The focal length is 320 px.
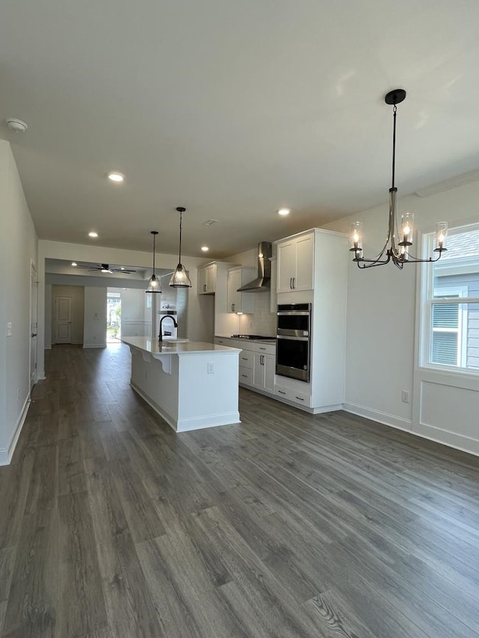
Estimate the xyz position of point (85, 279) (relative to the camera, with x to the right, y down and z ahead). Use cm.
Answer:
(-573, -148, 1185)

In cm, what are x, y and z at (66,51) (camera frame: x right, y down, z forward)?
(-95, -146, 174)

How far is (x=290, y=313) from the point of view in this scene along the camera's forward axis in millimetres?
4529

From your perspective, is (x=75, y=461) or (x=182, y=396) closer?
(x=75, y=461)

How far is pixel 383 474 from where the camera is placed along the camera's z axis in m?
2.62

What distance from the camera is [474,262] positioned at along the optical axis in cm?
315

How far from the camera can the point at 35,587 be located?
4.82 feet

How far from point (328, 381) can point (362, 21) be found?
3.66m

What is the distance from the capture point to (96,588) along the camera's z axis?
146 cm

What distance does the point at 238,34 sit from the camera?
63.9 inches

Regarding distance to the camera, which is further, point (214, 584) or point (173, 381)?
point (173, 381)

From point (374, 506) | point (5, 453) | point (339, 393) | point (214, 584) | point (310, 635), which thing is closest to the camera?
point (310, 635)

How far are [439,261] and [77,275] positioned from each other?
10936mm

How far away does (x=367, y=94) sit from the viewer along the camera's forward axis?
203cm

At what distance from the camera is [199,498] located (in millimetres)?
2231

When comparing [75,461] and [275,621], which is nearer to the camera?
[275,621]

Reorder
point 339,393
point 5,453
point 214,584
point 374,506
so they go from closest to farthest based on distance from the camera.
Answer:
point 214,584 → point 374,506 → point 5,453 → point 339,393

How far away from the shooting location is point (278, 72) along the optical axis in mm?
1864

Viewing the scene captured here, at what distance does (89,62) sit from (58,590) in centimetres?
273

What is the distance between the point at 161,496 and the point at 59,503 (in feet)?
2.21

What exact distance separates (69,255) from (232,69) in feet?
18.4

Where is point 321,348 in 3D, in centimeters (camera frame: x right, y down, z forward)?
(111, 39, 427)

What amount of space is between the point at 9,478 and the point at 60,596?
1.41 meters
